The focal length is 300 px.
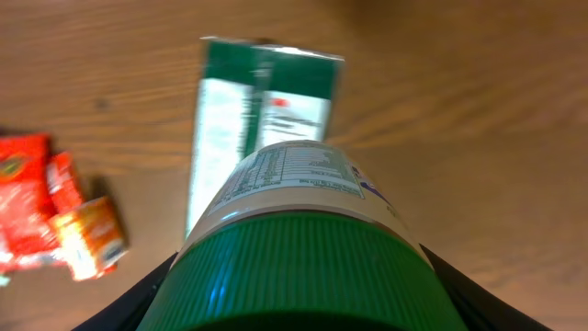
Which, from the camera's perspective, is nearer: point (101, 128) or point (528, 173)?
point (528, 173)

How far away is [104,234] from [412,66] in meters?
0.377

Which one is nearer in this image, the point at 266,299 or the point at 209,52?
the point at 266,299

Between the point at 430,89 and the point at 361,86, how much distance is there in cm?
6.9

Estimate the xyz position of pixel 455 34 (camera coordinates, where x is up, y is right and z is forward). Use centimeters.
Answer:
(12.7, 16.0, 28.9)

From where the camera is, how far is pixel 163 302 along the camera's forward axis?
0.189 ft

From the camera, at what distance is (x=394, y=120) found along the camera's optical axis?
12.20 inches

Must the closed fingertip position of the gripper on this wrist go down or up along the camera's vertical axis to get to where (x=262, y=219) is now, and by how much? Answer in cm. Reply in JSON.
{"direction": "up", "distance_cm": 2.2}

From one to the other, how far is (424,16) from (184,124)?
0.888ft

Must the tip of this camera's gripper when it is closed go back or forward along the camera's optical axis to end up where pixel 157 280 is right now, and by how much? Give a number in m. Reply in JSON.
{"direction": "back", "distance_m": 0.023}

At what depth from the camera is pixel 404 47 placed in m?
0.295

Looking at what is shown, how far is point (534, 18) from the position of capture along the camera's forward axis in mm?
281

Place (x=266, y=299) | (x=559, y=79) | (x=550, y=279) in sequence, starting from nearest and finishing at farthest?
1. (x=266, y=299)
2. (x=559, y=79)
3. (x=550, y=279)

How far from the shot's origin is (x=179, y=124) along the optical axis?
32.9 cm

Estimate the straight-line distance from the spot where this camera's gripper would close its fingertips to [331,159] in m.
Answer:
0.039

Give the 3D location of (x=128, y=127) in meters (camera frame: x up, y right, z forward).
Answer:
(0.041, -0.184, 0.334)

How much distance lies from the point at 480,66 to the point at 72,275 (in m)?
0.535

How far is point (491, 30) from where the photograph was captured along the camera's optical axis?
0.286 meters

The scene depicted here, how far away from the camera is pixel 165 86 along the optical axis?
0.321 metres

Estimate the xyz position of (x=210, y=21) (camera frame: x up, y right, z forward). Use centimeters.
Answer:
(14.6, -8.2, 30.4)

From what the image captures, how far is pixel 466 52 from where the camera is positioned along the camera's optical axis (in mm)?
291

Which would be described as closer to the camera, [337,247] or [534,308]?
[337,247]

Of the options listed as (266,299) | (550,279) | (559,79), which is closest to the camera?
(266,299)

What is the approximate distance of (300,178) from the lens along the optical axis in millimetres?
82

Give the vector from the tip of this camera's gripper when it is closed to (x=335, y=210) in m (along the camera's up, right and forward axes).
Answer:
(0.024, 0.011, -0.025)

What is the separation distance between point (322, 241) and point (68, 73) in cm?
38.4

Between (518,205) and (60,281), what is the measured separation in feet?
1.839
